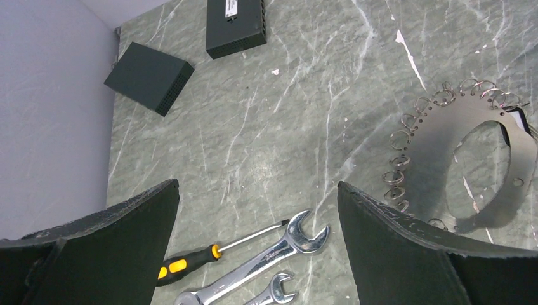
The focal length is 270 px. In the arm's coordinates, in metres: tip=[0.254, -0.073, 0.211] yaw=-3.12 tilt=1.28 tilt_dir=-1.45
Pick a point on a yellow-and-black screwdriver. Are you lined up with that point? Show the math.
Yellow-and-black screwdriver: at (180, 265)
Spot straight below the gripper: (314, 228)
Error right in the picture ≈ -0.168 m
Error up in the picture ≈ -0.043 m
Picture right, in the arm's axes = (cos(yaw), sin(yaw)) = (cos(-3.12), sin(-3.12)) = (-1.000, -0.022)
Picture up, in the arm's axes = (-sin(yaw), cos(yaw)) = (0.022, -1.000)
Move = error right × picture right + error up × picture up = -0.168 × (-1.000, -0.022) + (-0.043) × (0.022, -1.000) = (0.167, 0.047) m
New position = tip + move = (0.254, -0.073) + (0.167, 0.047) = (0.421, -0.026) m
Distance to move = √(0.167² + 0.047²) = 0.173 m
Lined up (within 0.02 m)? 0.173 ≥ 0.02, so no
